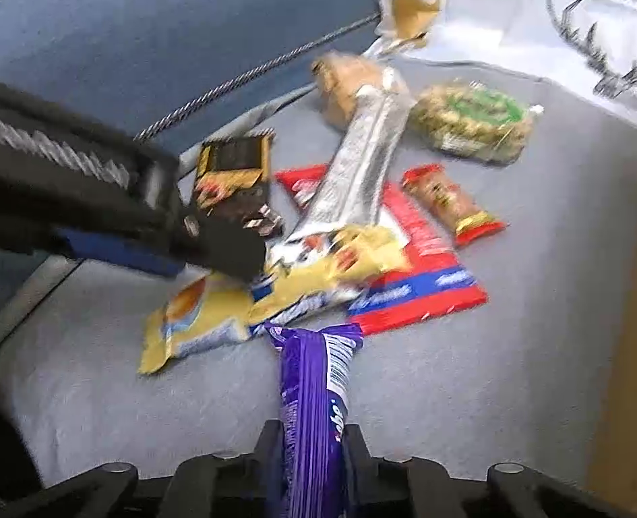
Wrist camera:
Is the spot at pixel <73, 174> or is the spot at pixel <336, 245> the farther one from the camera?
A) the spot at pixel <336, 245> B) the spot at pixel <73, 174>
Answer: A
Distance to the spot at pixel <625, 170> exceeds distance to the spot at pixel <205, 450> by how much?
A) 8.5 centimetres B) 13.9 centimetres
Answer: B
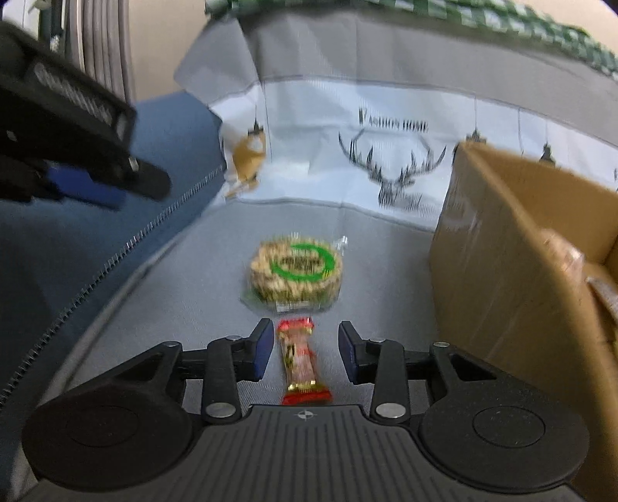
Is the spot at pixel <347, 294> or is the spot at pixel <530, 375> the farther one from the camera?
A) the spot at pixel <347, 294> B) the spot at pixel <530, 375>
Answer: A
